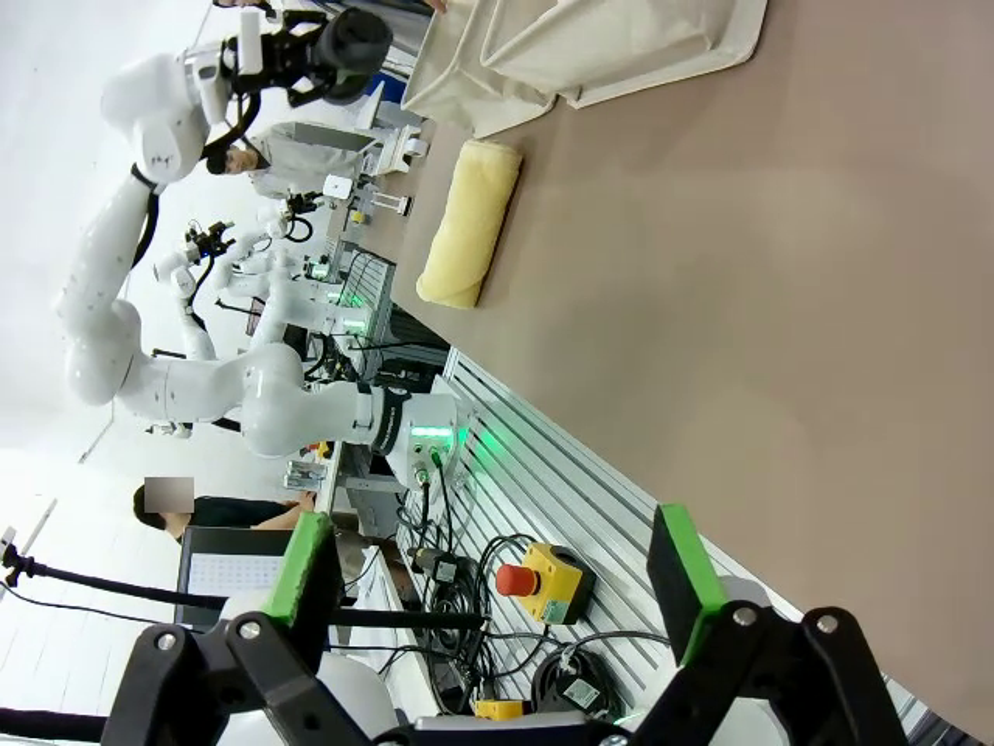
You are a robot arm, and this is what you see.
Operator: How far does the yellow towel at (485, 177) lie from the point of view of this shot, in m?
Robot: 0.645m
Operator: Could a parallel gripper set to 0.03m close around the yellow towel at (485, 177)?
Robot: No
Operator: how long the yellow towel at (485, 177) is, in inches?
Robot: 8.1in
